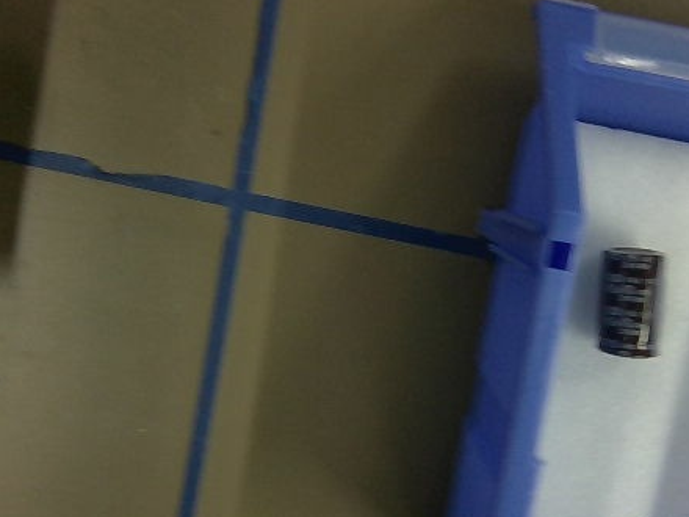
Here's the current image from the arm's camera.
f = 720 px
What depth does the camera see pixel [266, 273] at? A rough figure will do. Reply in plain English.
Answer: As far as I can tell, pixel [266, 273] is 403mm from the camera.
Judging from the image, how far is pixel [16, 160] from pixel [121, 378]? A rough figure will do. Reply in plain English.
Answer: The vector from pixel [16, 160] to pixel [121, 378] has a length of 132mm.
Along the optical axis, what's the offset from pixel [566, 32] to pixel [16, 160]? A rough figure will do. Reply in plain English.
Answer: From the viewpoint, pixel [16, 160] is farther than pixel [566, 32] by approximately 84mm.
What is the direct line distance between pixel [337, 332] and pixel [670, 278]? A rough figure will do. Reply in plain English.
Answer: The vector from pixel [337, 332] to pixel [670, 278] has a length of 188mm.
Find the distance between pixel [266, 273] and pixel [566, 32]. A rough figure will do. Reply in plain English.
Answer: Pixel [266, 273] and pixel [566, 32] sit about 197mm from each other.
